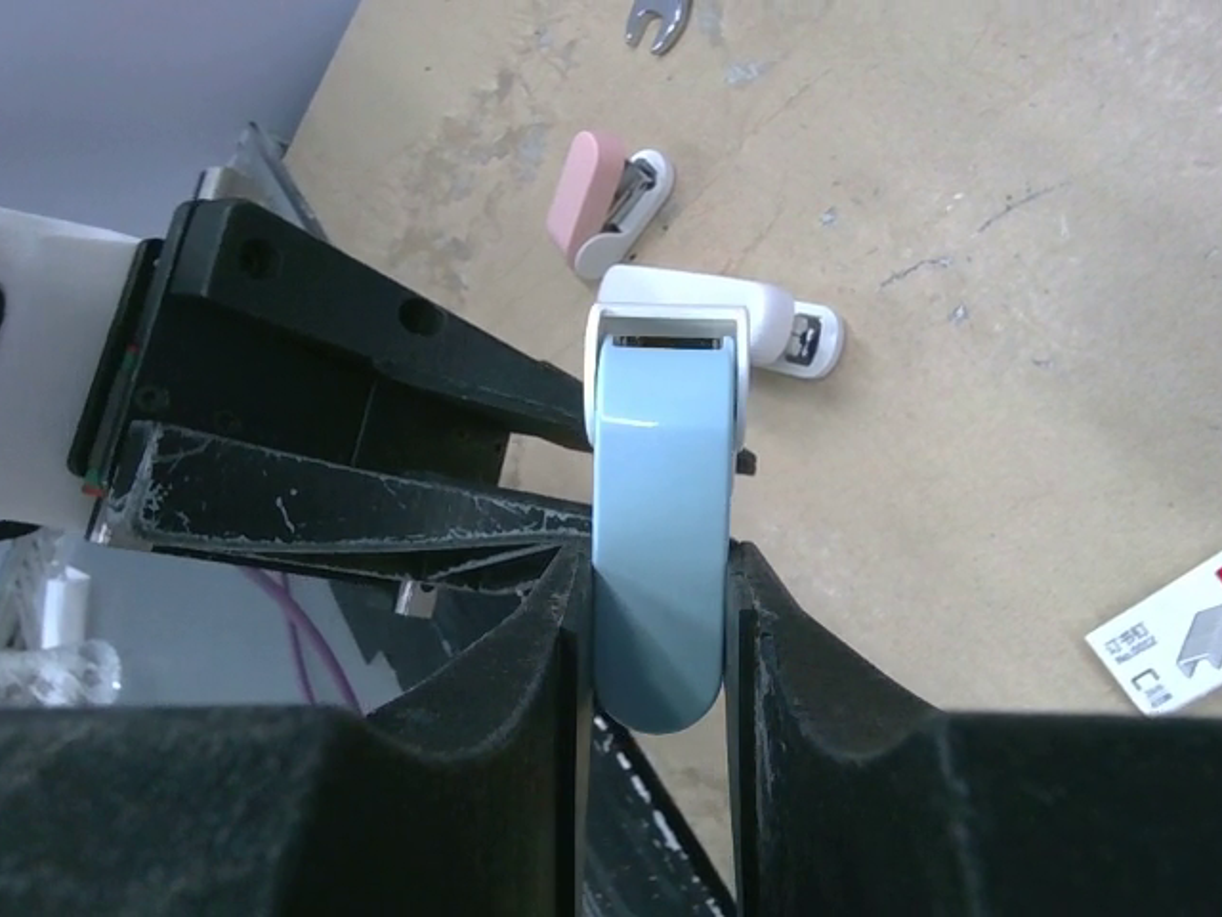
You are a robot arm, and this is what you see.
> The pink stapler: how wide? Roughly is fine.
5 cm
